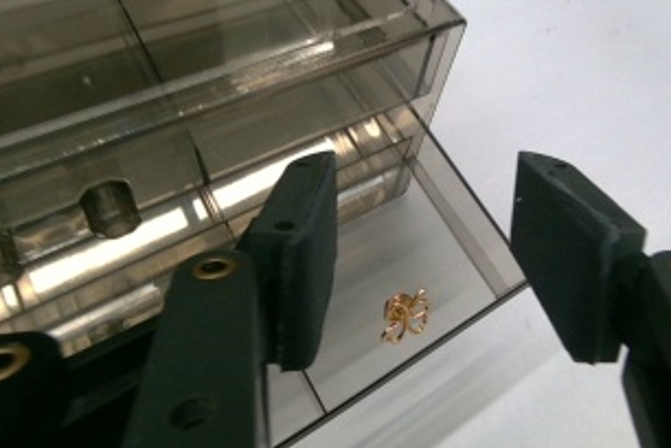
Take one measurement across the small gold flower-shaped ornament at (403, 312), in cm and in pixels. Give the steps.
True size ≈ 1.2 cm
Edge pixels: (399, 294), (408, 330)
Size in pixels = √((408 − 399)² + (330 − 294)²) = 37 px
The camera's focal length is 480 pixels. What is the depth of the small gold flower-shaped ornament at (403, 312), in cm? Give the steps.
Depth = focal length × true size / size in pixels = 480 × 1.2 / 37 = 15.6 cm
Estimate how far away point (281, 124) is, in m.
0.13
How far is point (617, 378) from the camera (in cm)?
19.7
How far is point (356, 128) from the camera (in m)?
0.15
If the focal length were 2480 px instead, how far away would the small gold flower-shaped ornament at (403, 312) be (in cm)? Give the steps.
Depth = focal length × true size / size in pixels = 2480 × 1.2 / 37 = 80.4 cm
